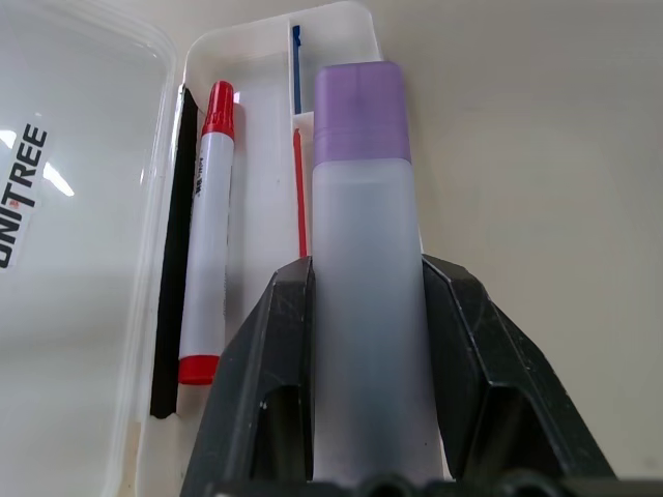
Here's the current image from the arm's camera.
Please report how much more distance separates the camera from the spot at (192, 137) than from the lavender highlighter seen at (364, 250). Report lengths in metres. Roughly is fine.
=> Depth-wise, the spot at (192, 137) exceeds the lavender highlighter seen at (364, 250) by 0.08 metres.
